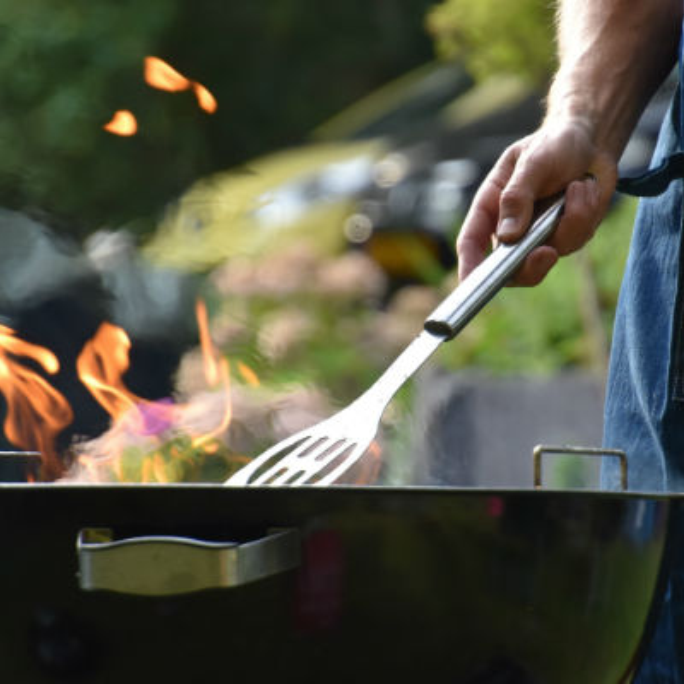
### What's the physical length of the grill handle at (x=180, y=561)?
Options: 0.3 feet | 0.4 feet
0.4 feet

